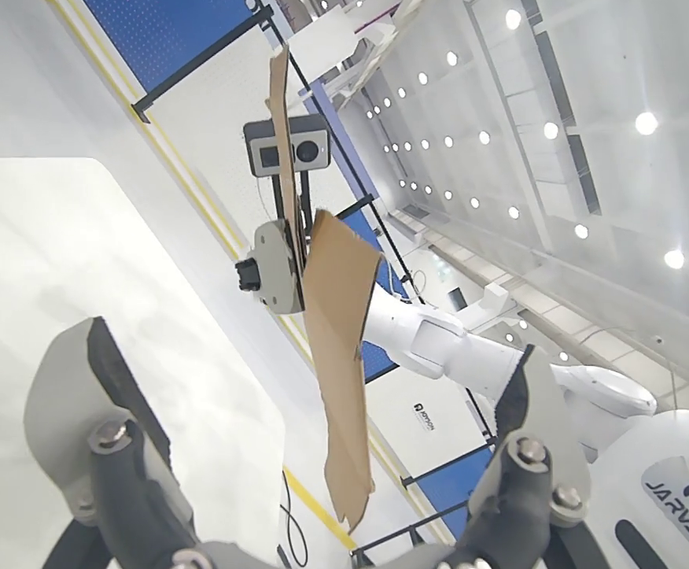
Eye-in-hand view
The distance between the lens and point (189, 436) is 0.455 m.
Measured from the camera, point (160, 517) is 0.064 m away.
Along the camera's viewing axis, point (533, 61) is 4.307 m out.
The distance between the camera and point (209, 419) comes out to 0.519 m.
Point (117, 228) lies at roughly 0.554 m from the camera.
Seen from the camera, point (75, 46) lies at a depth of 2.373 m.
Point (472, 282) sits 6.547 m from the camera.
